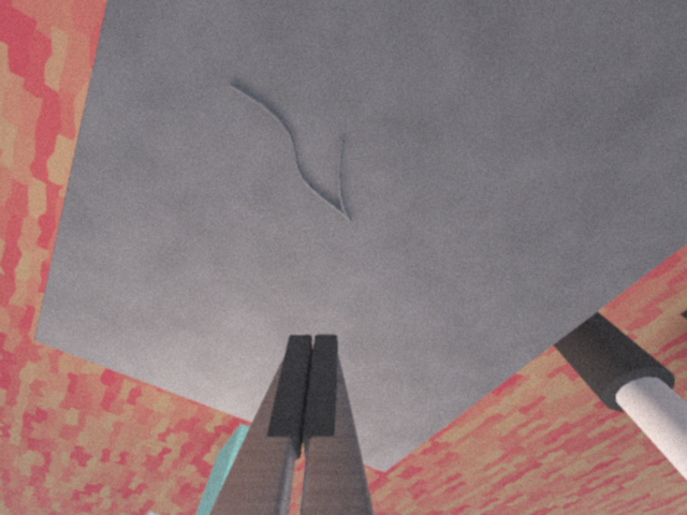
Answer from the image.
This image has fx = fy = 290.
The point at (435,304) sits 35.6 cm from the camera.
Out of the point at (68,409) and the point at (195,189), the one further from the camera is the point at (68,409).
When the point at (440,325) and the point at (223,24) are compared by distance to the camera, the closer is the point at (223,24).
